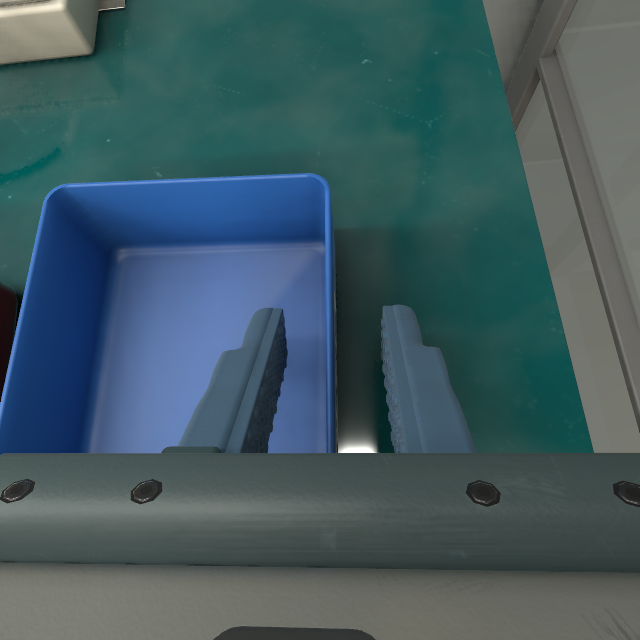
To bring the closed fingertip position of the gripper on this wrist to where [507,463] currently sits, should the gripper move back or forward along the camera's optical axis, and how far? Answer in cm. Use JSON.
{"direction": "back", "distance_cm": 9.1}

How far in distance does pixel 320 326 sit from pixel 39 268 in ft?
0.350

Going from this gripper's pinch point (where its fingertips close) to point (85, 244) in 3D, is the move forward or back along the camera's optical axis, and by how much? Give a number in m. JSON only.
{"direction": "forward", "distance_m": 0.028}

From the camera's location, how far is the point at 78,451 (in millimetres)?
183

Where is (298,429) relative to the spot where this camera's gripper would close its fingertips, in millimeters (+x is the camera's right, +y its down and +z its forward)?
(-13, 39, 20)

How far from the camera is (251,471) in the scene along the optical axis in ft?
0.241

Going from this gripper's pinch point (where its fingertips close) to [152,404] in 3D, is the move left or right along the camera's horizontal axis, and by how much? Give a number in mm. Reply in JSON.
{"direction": "left", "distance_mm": 74}

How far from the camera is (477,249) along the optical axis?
205mm

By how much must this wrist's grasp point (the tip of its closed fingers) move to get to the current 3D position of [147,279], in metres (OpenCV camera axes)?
(-0.083, -0.022, 0.046)

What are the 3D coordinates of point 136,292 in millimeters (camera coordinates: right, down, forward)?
(-82, -12, 208)

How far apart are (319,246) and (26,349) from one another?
11.9 cm

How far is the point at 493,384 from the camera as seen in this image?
7.34 inches

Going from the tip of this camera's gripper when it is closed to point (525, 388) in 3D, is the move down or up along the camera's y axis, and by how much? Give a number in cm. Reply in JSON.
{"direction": "down", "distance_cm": 2.3}

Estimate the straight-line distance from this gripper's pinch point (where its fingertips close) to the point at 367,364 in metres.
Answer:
0.035

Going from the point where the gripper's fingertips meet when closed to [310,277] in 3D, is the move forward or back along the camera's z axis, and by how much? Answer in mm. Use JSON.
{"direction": "forward", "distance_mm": 41}

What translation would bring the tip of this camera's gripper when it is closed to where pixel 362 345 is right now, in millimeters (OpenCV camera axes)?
(13, 7, 31)

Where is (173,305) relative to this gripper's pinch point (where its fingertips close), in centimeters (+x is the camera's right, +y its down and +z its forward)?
(-7.0, -1.0, 4.1)

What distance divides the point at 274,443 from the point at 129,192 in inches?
4.35

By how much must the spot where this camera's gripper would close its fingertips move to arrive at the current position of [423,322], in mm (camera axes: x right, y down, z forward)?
(39, -3, 33)

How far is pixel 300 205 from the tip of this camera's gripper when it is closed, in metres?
0.054
